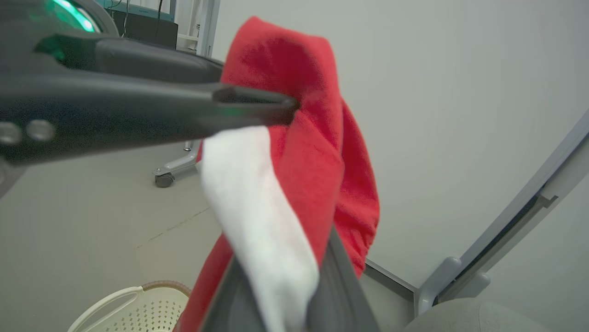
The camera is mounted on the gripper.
which is nearer, the point at [75, 168] or the point at [69, 299]
Answer: The point at [69, 299].
How far is the point at [374, 263] away from the point at [55, 168]?
Answer: Approximately 1141 mm.
What's the camera depth reading for the point at [521, 194]?
Answer: Approximately 501 mm.
What is the depth value of the point at [383, 287]?
Answer: Approximately 754 mm.
Using depth, how far is the point at [383, 287] from the point at [75, 168]?
Answer: Approximately 1164 mm.
Are the camera and the point at [374, 263] separated by more than 2000 mm?
Answer: Nope.
